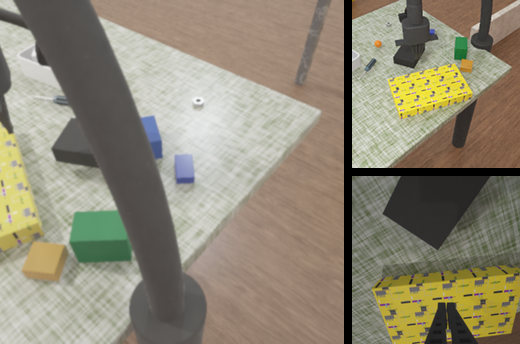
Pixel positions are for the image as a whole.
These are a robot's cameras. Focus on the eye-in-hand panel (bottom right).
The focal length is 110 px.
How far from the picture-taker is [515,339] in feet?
5.230

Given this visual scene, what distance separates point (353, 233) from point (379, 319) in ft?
0.587

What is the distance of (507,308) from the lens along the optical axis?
186 millimetres

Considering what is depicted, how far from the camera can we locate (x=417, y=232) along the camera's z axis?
0.137 metres

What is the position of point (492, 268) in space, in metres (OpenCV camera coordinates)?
(0.102, 0.015, 0.184)

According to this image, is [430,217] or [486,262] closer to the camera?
[430,217]

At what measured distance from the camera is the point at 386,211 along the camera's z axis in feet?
0.420

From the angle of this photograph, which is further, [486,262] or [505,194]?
[486,262]

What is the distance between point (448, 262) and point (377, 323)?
202 millimetres

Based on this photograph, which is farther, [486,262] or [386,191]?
[486,262]

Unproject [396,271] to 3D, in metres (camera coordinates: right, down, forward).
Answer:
(-0.069, 0.020, 0.192)

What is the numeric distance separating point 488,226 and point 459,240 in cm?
5.0

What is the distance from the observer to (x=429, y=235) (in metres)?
0.139

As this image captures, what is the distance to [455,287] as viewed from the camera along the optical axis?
0.167m

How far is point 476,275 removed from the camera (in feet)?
0.547

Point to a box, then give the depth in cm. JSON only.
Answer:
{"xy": [432, 204], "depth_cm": 12.6}

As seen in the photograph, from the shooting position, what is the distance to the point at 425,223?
133 mm

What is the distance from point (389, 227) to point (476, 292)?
6.65 inches
